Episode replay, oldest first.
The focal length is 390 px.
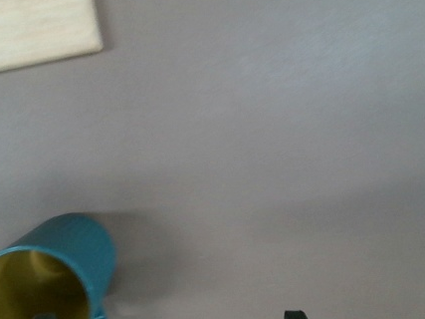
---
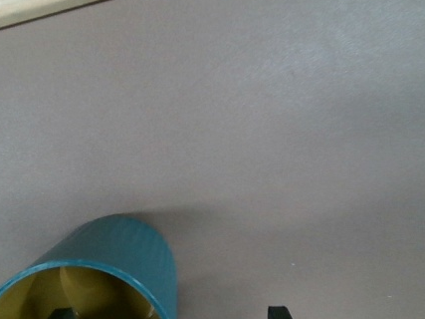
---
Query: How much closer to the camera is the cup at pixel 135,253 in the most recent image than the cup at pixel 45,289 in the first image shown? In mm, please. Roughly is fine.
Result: 140 mm.
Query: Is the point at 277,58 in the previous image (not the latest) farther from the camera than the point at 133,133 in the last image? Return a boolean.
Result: True
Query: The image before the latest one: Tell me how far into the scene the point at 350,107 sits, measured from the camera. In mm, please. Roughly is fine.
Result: Approx. 330 mm.
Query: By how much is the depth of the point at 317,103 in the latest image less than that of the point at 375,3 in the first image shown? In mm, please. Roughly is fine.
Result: 84 mm.
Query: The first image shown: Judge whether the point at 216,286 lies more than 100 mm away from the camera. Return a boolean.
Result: True
